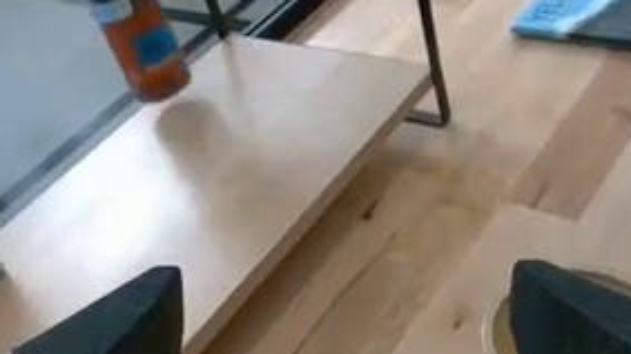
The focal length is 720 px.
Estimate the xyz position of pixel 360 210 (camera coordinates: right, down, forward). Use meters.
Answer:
(0.028, 0.021, 0.467)

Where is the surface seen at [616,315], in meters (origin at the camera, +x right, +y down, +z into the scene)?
(0.035, 0.016, 0.086)

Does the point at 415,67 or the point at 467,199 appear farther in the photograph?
the point at 415,67

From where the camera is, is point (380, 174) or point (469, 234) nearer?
point (469, 234)

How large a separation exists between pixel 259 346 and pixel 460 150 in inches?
7.37

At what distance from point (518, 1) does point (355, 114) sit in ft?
0.73

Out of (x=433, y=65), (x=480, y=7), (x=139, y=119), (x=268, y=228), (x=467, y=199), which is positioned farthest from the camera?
(x=480, y=7)

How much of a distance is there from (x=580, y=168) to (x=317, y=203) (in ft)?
0.53

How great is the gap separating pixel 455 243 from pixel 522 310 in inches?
12.82

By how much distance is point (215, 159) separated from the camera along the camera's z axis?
0.47m

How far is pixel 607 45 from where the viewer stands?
52.7 cm

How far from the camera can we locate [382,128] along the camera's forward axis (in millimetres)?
452

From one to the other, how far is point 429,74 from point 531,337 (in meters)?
0.39

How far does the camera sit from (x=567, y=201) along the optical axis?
42.6 cm

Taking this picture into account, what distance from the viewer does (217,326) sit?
0.38 m

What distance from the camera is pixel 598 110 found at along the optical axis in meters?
0.48

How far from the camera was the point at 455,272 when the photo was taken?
0.41 metres

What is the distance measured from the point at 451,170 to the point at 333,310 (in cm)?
12.7

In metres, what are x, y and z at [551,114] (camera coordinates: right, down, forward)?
(0.156, -0.041, 0.488)

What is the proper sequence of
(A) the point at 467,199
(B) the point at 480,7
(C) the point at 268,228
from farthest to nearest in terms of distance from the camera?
(B) the point at 480,7 → (A) the point at 467,199 → (C) the point at 268,228

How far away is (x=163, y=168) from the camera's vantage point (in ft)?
1.57

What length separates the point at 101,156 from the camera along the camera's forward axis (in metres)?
0.51

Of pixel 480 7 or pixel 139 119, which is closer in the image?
pixel 139 119
